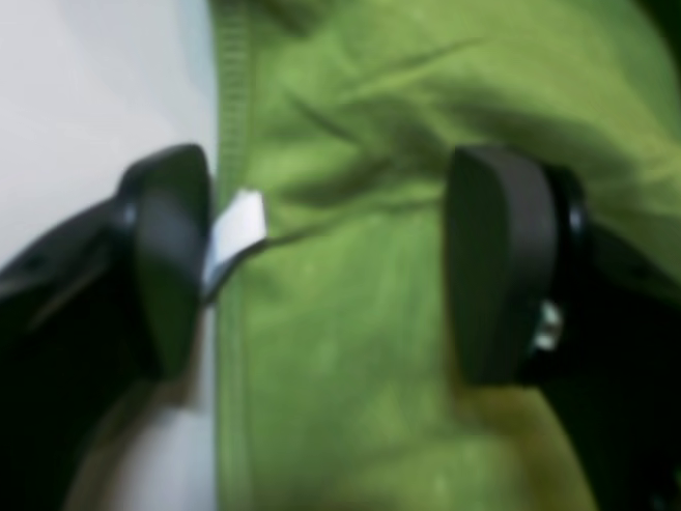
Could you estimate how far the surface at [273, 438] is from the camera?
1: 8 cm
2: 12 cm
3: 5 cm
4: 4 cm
2: 12 cm
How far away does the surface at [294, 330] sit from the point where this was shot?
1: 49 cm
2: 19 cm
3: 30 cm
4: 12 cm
4: 12 cm
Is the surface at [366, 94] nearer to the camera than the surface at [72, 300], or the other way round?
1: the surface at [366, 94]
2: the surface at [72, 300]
2: the surface at [72, 300]
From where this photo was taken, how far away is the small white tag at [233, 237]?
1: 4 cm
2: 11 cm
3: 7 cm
2: 11 cm
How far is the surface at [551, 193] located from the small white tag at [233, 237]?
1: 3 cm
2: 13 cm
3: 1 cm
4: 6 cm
4: 6 cm
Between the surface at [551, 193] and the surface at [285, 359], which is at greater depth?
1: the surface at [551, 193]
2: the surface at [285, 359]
2: the surface at [285, 359]
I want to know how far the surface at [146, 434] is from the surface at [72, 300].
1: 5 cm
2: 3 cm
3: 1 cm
1: 5 cm
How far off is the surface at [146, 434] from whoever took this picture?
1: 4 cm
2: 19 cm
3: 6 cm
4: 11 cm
4: 11 cm
